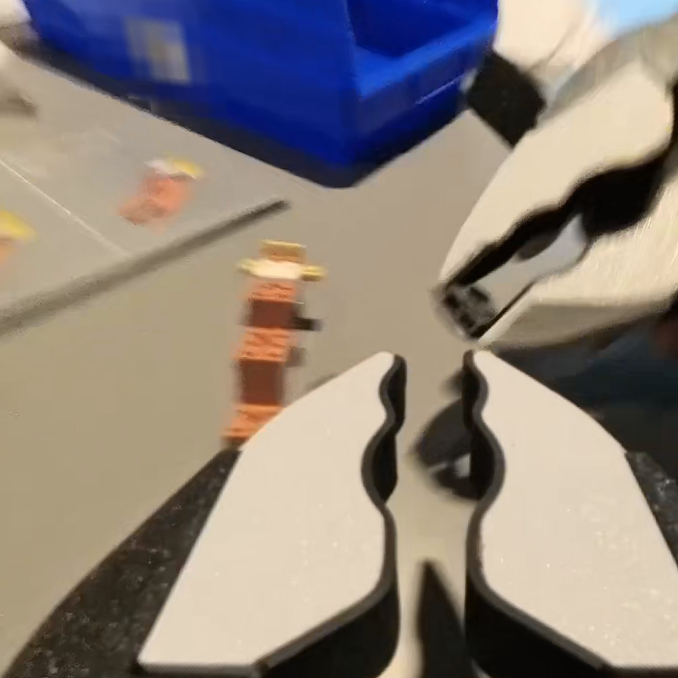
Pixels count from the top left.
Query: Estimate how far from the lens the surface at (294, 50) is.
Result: ~13.3 inches
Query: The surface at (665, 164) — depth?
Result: ~6.7 inches
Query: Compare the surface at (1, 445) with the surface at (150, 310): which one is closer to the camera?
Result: the surface at (1, 445)
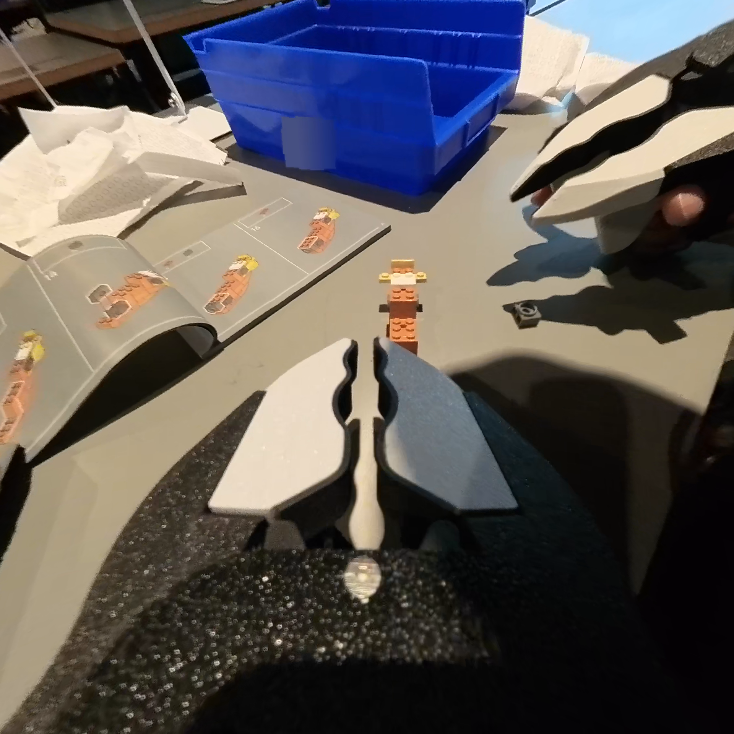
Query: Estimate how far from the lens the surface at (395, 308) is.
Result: ~7.4 inches
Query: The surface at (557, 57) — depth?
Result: ~15.1 inches
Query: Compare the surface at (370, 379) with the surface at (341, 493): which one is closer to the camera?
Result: the surface at (341, 493)
